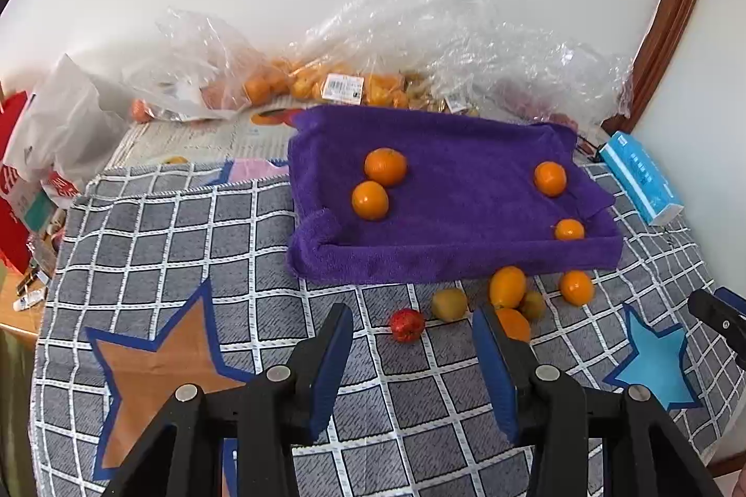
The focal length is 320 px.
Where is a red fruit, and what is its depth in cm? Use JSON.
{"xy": [405, 323], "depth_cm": 21.6}
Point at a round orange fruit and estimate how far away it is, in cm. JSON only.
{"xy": [370, 200], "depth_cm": 26.7}
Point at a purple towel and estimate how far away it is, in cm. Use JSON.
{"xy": [469, 212], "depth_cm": 31.9}
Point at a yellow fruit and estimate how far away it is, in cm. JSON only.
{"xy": [506, 288], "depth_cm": 24.7}
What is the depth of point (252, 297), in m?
0.21
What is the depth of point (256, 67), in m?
0.35
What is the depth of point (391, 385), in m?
0.20
